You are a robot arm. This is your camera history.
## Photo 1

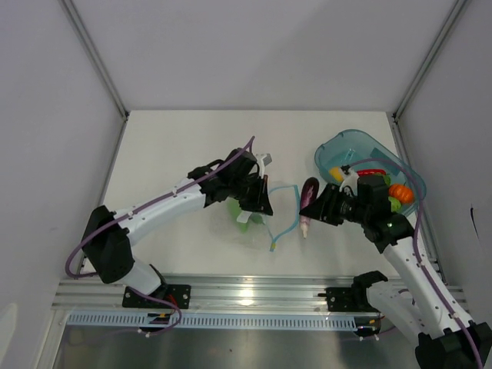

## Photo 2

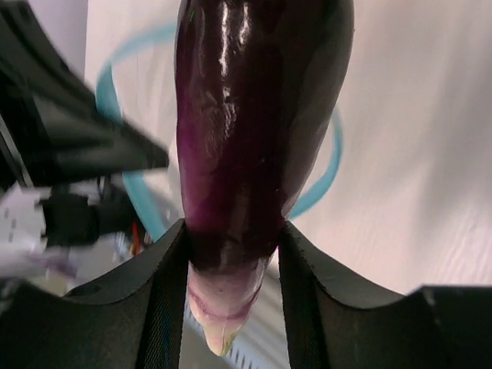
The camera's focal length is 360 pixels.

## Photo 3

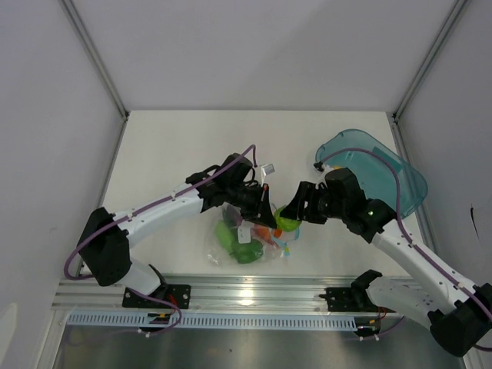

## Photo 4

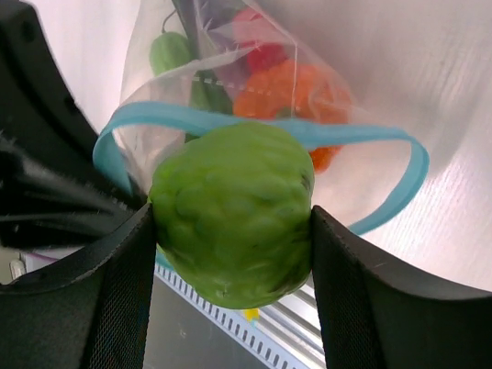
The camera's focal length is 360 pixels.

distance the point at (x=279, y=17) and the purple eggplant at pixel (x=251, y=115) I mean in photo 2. 1.0 inches
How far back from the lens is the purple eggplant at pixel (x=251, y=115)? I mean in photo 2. 3.7 inches
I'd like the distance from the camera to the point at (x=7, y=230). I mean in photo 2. 18.9 inches
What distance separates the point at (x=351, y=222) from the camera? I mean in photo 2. 12.5 inches
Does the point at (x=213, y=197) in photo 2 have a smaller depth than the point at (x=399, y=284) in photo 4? nope
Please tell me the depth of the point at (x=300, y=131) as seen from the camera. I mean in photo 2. 4.0 inches
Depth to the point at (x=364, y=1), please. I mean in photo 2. 11.1 inches
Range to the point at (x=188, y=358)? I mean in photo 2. 3.5 inches
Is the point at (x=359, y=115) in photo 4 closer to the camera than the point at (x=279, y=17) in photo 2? nope
